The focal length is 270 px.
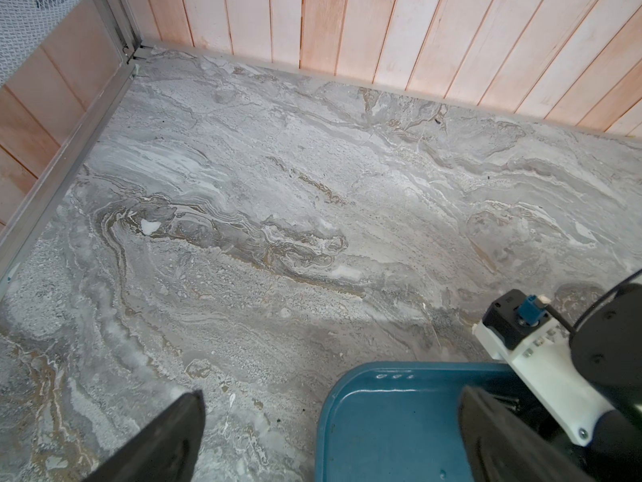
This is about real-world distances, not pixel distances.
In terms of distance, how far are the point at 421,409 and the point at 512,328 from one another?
112 millimetres

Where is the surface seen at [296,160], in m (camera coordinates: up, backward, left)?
(0.102, -0.375, 0.033)

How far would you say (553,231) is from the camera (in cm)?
36.4

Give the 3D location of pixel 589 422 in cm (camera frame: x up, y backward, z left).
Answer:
(-10.6, -15.9, -16.8)

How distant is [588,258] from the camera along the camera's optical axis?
13.78 inches

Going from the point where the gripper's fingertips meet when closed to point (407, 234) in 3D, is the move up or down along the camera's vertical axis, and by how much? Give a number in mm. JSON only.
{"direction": "up", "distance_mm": 59}

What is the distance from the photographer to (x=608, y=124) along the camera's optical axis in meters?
0.477

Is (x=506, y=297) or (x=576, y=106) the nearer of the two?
(x=506, y=297)

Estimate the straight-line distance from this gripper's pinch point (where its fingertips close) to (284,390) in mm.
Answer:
179

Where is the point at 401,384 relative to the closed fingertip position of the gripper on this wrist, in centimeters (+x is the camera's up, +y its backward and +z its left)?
(-7.2, -15.0, -7.0)

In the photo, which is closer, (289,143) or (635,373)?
(635,373)

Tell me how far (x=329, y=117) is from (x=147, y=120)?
0.255m

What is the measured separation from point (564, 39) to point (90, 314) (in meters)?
0.699

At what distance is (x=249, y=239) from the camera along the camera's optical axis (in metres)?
0.315

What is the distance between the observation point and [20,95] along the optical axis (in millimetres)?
342

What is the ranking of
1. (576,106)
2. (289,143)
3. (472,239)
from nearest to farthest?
(472,239) < (289,143) < (576,106)

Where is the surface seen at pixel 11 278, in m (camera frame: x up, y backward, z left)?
(-0.034, -0.275, 0.300)

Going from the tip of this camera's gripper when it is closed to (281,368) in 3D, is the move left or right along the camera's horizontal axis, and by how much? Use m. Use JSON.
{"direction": "left", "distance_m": 0.041}

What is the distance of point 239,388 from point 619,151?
69.9cm

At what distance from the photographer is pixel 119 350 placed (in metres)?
0.254

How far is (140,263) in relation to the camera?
0.958 ft

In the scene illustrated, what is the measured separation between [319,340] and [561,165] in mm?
473

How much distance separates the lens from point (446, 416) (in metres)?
0.245

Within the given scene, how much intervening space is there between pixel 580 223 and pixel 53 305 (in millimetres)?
646

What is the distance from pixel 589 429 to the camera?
158 millimetres

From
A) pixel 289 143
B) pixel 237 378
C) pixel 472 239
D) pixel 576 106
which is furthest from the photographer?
pixel 576 106

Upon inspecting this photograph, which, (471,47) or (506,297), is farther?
(471,47)
